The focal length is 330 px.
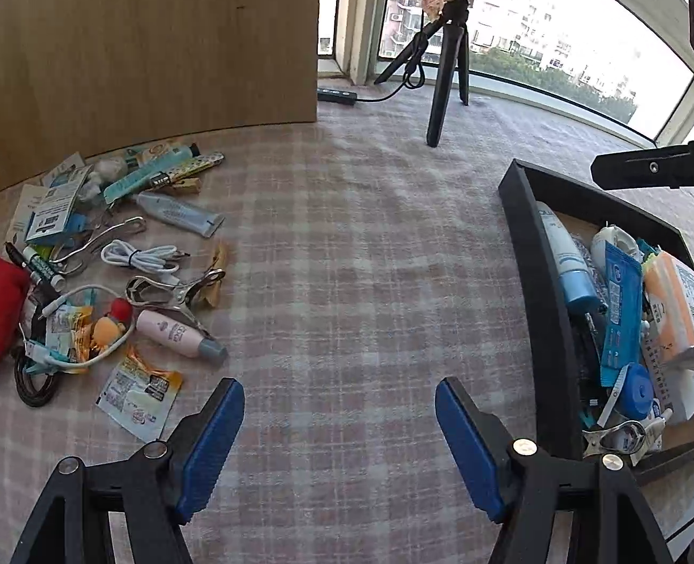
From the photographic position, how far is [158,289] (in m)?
0.232

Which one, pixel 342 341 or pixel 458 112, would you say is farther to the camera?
pixel 458 112

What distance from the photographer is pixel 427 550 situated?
156 mm

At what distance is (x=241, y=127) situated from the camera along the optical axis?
1.138 feet

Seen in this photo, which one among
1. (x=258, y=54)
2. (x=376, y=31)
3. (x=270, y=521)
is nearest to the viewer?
(x=270, y=521)

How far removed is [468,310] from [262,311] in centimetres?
15.9

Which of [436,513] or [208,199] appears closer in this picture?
[436,513]

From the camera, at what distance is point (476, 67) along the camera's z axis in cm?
45.2

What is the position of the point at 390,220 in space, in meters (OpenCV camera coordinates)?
(0.039, -0.055, 0.288)

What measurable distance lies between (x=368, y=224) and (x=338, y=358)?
0.123 metres

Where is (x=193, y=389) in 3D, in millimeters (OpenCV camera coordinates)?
(-105, 73, 199)

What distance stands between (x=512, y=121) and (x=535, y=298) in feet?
1.116

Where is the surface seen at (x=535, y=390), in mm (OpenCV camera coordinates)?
(149, 84, 217)

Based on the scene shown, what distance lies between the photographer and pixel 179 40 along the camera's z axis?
0.810 ft

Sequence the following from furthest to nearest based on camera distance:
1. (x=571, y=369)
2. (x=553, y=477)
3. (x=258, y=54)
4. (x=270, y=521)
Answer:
(x=258, y=54)
(x=571, y=369)
(x=270, y=521)
(x=553, y=477)

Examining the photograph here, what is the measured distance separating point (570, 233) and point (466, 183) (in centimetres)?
13.3

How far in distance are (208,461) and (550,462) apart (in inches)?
3.54

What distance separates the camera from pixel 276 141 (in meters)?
0.335

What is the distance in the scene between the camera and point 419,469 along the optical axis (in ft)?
0.610

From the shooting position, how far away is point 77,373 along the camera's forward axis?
7.43 inches

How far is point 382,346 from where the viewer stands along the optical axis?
22.8 centimetres

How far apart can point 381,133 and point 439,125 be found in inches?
2.74

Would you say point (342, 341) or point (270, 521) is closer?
point (270, 521)
